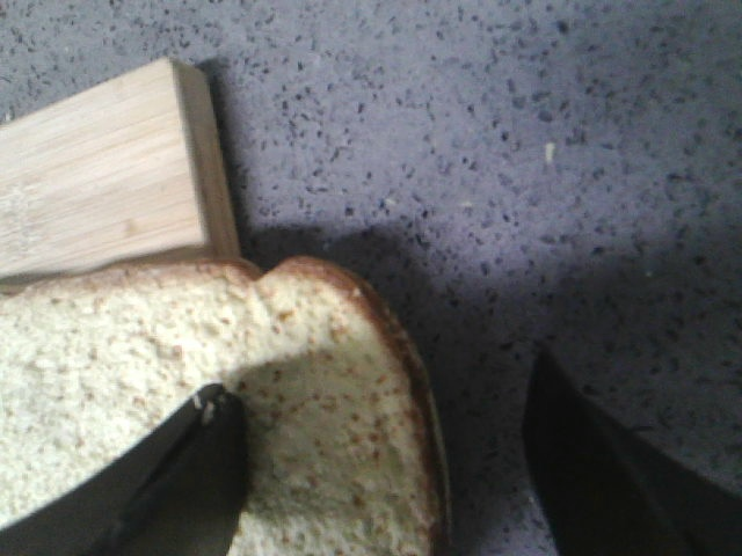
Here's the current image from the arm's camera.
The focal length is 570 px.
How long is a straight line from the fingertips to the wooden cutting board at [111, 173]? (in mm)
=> I'd put it at 104 mm.
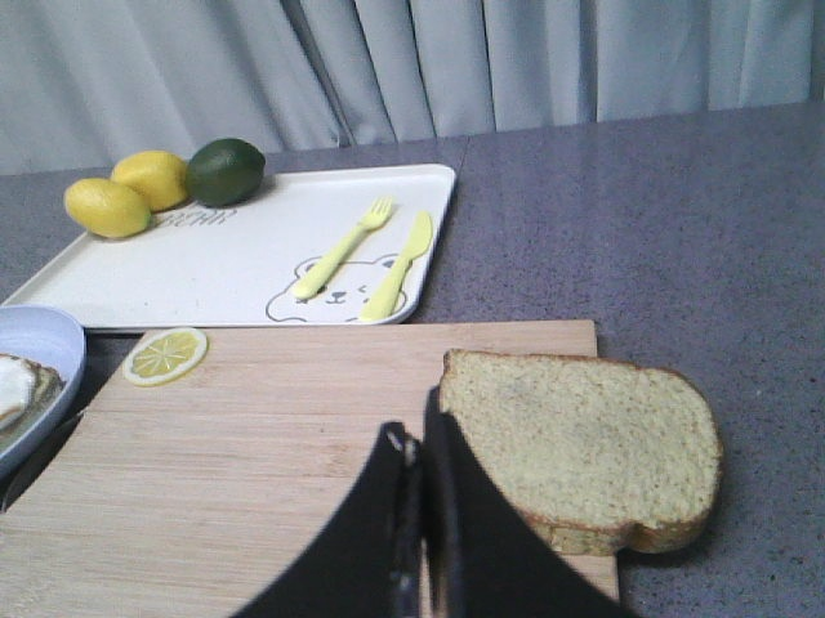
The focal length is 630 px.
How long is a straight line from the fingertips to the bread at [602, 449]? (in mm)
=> I'd put it at 218 mm.
